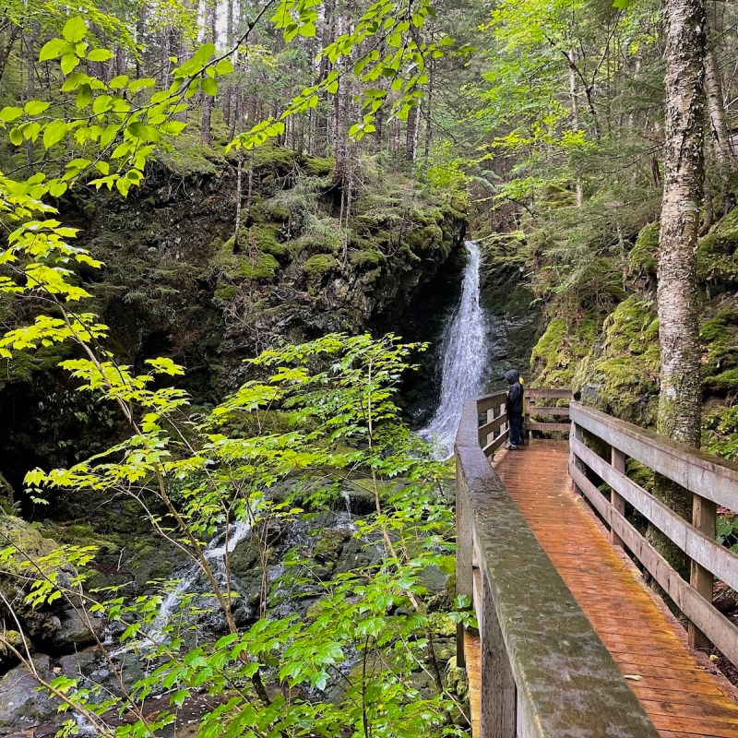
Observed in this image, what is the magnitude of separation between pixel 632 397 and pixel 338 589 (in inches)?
257

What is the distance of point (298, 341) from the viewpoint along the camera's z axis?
14.8m

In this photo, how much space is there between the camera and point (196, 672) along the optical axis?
2893mm

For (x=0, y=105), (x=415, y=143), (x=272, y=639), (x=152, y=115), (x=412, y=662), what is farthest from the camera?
(x=415, y=143)

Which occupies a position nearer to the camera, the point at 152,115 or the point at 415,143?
the point at 152,115

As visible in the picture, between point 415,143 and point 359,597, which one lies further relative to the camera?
point 415,143

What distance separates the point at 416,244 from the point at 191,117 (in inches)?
495

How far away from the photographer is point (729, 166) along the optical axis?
8016mm

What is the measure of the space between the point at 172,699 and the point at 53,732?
529 centimetres

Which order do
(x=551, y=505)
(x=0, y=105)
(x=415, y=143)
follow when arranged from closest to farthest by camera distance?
(x=551, y=505), (x=0, y=105), (x=415, y=143)

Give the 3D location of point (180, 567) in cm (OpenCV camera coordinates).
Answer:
(-400, 422, 1003)

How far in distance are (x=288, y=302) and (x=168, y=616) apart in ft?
30.5

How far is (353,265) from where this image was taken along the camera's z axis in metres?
15.7

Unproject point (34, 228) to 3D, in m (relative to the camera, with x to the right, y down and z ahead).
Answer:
(-2.06, -0.87, 2.91)

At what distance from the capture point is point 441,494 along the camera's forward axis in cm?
465

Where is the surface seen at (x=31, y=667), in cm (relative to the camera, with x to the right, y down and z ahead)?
(-252, 223, 354)

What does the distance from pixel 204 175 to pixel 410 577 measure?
1662cm

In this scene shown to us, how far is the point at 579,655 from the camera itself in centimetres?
92

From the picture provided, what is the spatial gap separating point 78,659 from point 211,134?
1790cm

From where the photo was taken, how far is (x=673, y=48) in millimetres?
4926

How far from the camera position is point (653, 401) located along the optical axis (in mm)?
7152

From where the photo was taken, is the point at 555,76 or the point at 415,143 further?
the point at 415,143

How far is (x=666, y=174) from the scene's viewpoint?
16.8 feet
